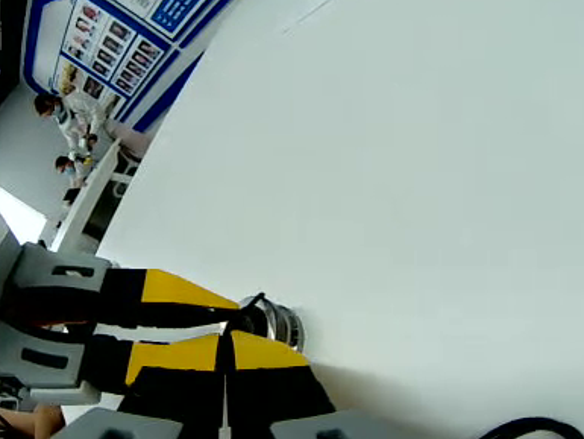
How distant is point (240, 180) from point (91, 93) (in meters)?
3.787

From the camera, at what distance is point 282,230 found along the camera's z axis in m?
0.193

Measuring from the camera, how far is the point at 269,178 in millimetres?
233

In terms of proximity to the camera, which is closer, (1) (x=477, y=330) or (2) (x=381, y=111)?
(1) (x=477, y=330)

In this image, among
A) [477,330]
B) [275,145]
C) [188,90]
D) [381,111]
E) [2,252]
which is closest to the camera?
[477,330]

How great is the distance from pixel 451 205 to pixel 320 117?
0.427 ft

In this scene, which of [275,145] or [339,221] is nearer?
[339,221]

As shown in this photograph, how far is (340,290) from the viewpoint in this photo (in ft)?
0.465

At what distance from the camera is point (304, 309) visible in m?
0.151

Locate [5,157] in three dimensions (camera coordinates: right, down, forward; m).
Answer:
(-3.532, -0.695, 2.767)

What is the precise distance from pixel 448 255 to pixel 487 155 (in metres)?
0.045

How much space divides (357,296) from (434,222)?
1.75 inches

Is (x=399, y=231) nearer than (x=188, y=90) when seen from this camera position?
Yes

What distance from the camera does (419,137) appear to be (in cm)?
14.9

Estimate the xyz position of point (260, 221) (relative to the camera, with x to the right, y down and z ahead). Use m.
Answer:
(-0.021, 0.001, 0.214)

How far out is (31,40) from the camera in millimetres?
2263

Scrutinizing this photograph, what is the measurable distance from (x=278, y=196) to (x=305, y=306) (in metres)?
0.086

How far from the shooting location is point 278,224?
0.200 metres

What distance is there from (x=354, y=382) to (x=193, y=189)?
273mm

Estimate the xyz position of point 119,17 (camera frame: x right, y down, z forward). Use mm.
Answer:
(-1418, -1732, 2055)

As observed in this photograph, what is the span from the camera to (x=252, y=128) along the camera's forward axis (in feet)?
0.987

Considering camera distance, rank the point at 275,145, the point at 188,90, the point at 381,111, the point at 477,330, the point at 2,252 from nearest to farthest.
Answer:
the point at 477,330
the point at 2,252
the point at 381,111
the point at 275,145
the point at 188,90

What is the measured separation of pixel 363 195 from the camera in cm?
16.0
